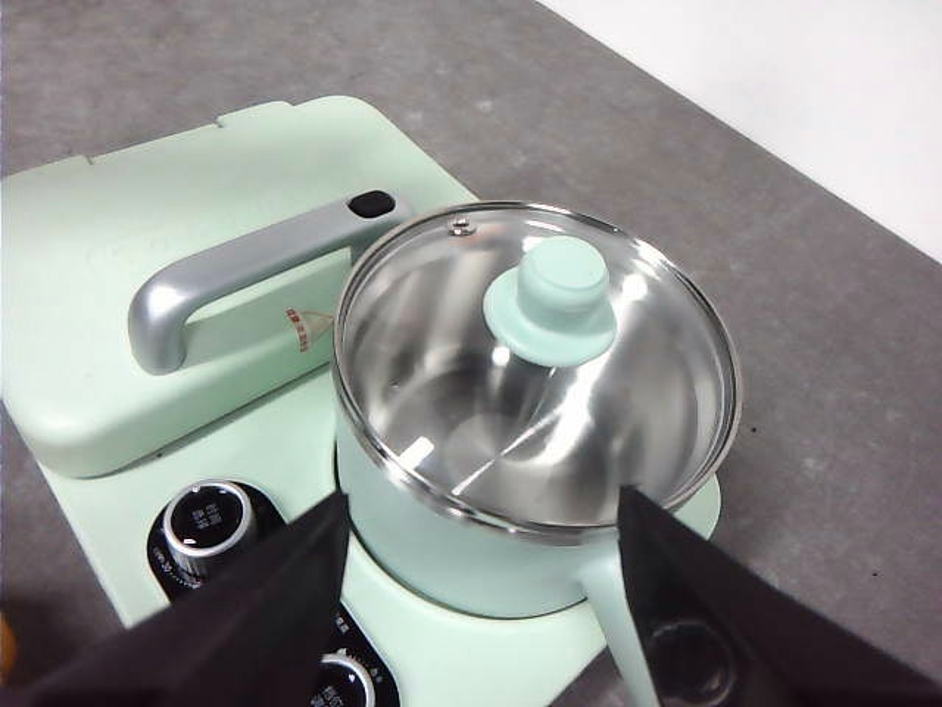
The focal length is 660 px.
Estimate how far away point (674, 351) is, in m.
0.28
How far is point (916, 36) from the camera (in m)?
0.52
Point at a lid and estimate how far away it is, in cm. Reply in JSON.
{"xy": [564, 308], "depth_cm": 22.3}
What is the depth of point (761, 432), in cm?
43.4
